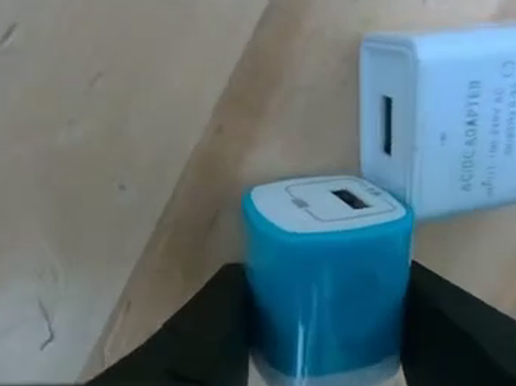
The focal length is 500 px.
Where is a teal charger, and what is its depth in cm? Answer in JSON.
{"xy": [327, 223], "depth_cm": 8.5}
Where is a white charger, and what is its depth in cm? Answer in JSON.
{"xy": [489, 99], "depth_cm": 8.8}
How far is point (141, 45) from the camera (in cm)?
8.8
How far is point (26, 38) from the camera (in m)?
0.082
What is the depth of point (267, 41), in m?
0.095
